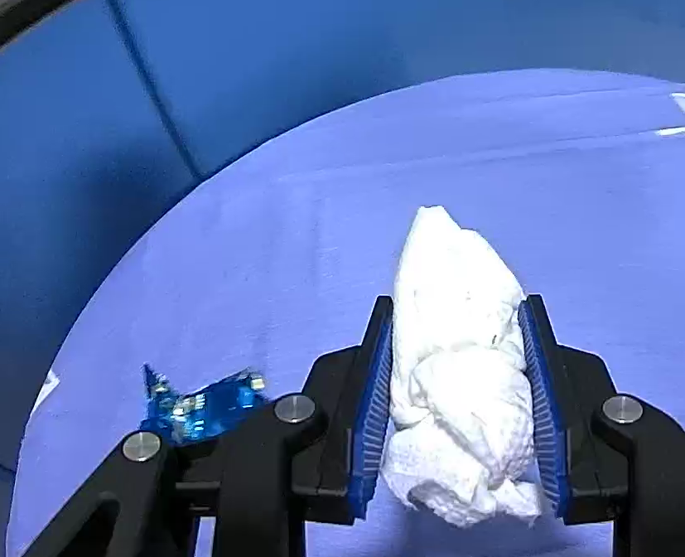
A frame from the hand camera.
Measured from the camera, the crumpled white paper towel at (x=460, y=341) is 4.1 inches away.
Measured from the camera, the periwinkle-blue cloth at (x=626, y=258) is 8.8 inches away.
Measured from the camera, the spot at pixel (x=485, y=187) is 10.7 inches away.
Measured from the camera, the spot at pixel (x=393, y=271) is 10.1 inches away.
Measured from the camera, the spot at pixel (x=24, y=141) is 11.2 inches away.
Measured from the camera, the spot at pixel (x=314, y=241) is 11.0 inches away.
